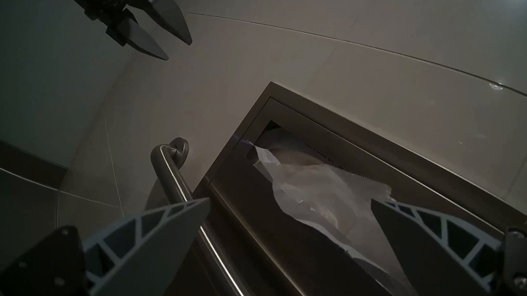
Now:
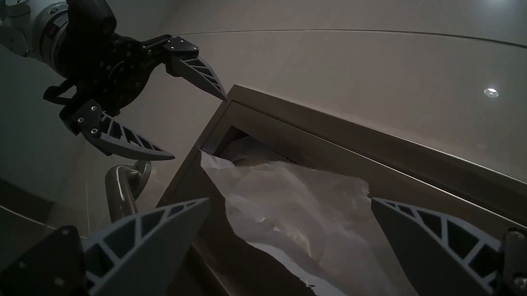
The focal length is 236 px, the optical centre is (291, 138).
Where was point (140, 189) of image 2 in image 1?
[180, 165]
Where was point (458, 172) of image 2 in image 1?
[450, 182]
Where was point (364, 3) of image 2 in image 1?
[392, 23]
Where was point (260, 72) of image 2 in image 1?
[295, 73]
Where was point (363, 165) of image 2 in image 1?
[383, 168]
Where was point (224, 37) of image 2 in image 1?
[255, 29]
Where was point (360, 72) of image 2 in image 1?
[385, 90]
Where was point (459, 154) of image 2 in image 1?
[453, 168]
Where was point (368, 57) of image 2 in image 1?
[393, 78]
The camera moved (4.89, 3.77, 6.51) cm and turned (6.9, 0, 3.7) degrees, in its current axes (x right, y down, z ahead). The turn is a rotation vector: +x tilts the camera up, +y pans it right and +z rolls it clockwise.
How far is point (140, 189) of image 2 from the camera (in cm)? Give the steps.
Same point in image 1: (180, 165)
Lens distortion: too large to triangulate
Depth ~ 41.7 cm
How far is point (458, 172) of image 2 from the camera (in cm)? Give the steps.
Same point in image 1: (450, 182)
Lens distortion: too large to triangulate
Depth ~ 15.5 cm
